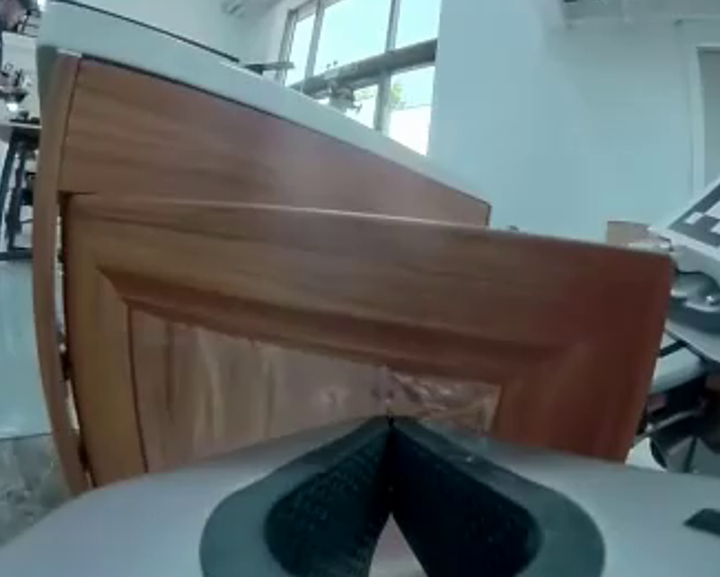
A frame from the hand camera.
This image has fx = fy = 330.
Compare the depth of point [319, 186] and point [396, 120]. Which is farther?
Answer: point [396, 120]
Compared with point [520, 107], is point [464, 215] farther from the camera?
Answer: No.
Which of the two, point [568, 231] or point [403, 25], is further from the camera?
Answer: point [403, 25]
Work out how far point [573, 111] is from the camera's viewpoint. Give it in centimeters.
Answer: 235
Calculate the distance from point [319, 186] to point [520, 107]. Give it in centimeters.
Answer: 320
